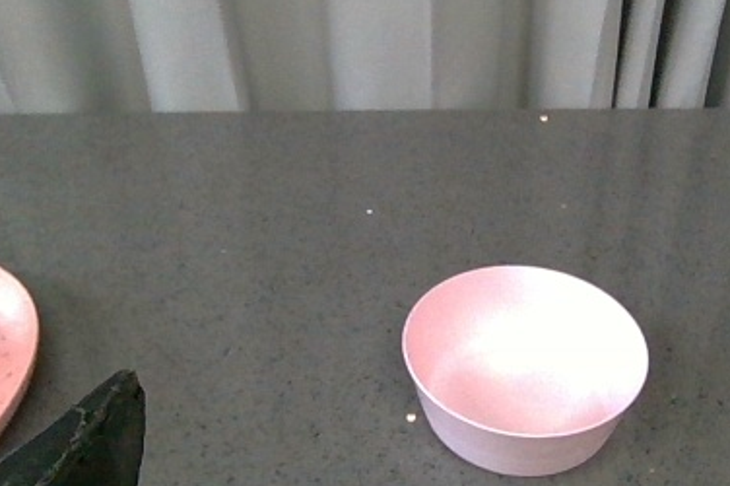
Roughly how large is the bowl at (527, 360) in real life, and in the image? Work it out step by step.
Actual span ≈ 12.0 cm
Edges: (423, 297), (612, 430)
Span in the image = sqrt((612 - 423)^2 + (430 - 297)^2) = 231 px
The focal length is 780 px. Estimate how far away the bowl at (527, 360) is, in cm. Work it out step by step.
Distance from the camera = focal length * actual span / span in the image = 780 * 12.0 / 231 = 40.5 cm
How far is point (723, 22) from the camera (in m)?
0.669
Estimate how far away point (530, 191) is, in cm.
59.5
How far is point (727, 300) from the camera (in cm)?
48.3
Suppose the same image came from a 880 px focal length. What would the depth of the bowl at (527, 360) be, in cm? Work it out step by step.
Distance from the camera = focal length * actual span / span in the image = 880 * 12.0 / 231 = 45.7 cm
